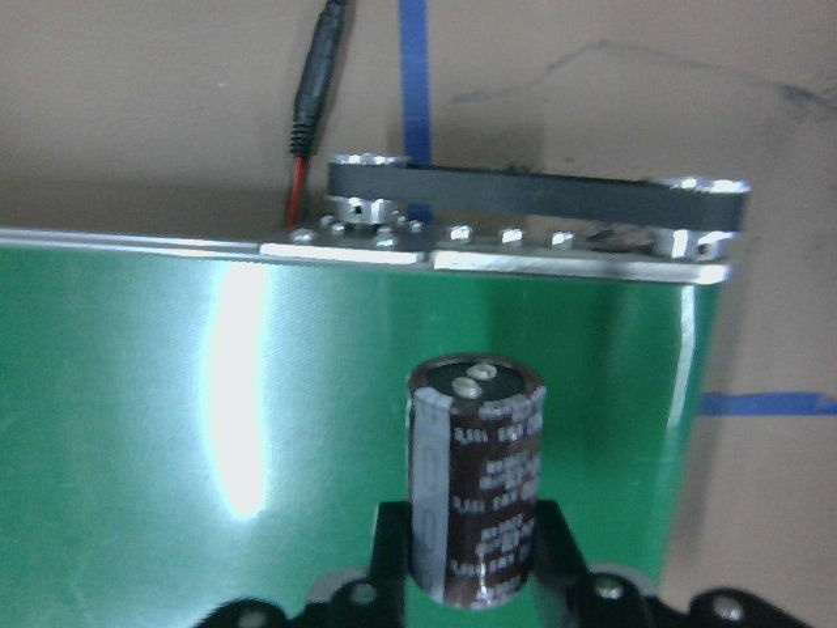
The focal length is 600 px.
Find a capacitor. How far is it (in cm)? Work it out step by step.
Location: (475, 411)
Endpoints: (409, 482), (538, 482)
Apparent size = 538 - 409 = 129 px
Real size ≈ 2.8 cm
Depth = focal length × real size / apparent size = 600 × 2.8 / 129 = 13.0 cm
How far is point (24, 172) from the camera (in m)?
0.245
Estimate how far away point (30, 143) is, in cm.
24.2
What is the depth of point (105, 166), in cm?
24.1
